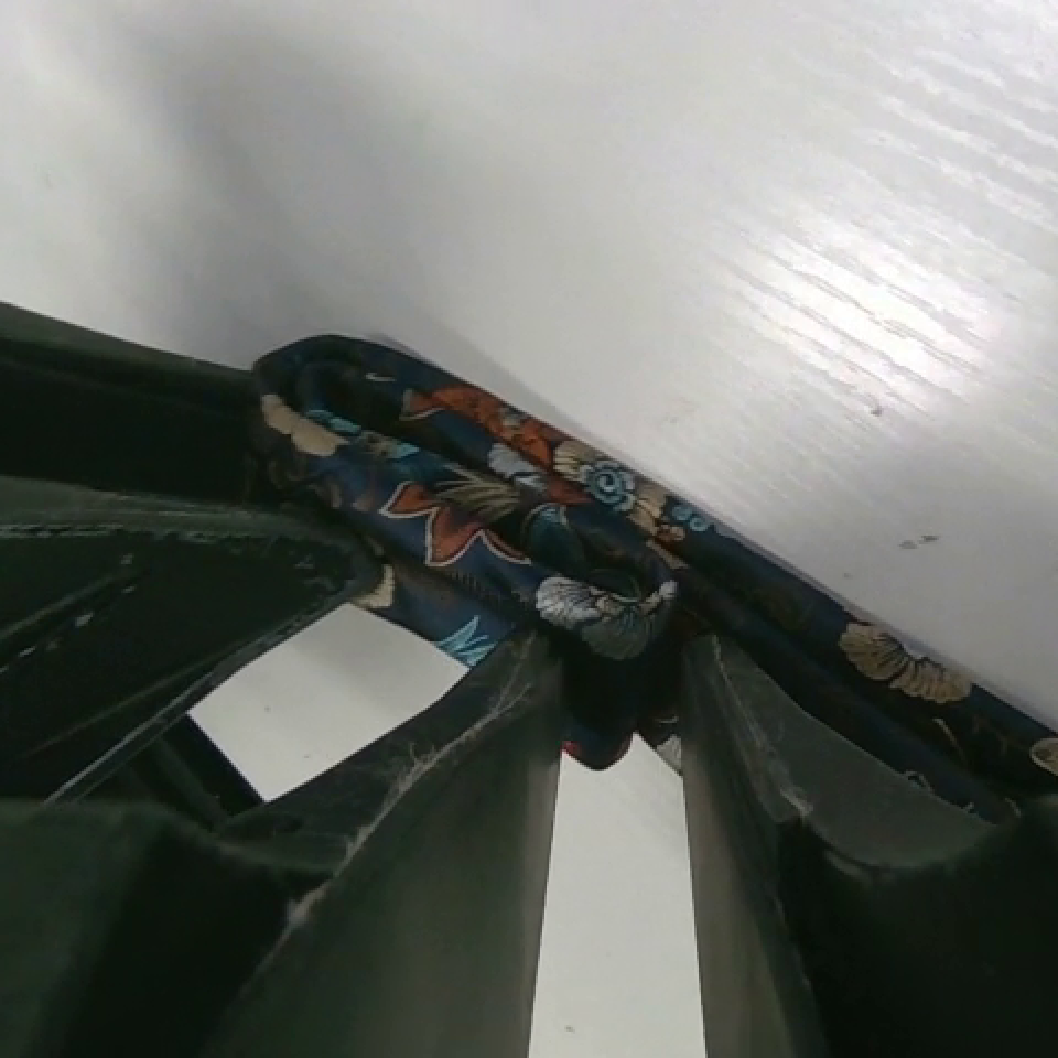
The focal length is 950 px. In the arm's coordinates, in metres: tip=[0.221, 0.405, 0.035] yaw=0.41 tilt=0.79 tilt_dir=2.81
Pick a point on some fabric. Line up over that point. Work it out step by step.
Fabric: at (523, 534)
Spot straight below the gripper: (620, 641)
Gap right in the picture ≈ -0.019 m
Gap up in the picture ≈ 0.015 m
Picture right, in the arm's axes = (cos(yaw), sin(yaw)) = (cos(0.41), sin(0.41)) = (0.917, 0.399)
Picture up, in the arm's axes = (-sin(yaw), cos(yaw)) = (-0.399, 0.917)
Move = gap right × picture right + gap up × picture up = -0.019 × (0.917, 0.399) + 0.015 × (-0.399, 0.917) = (-0.023, 0.006) m
New position = tip + move = (0.221, 0.405) + (-0.023, 0.006) = (0.198, 0.411) m
Length of the move = √((-0.023)² + 0.006²) = 0.024 m
Lined up before moving (within 0.02 m)? 0.024 ≥ 0.02, so no
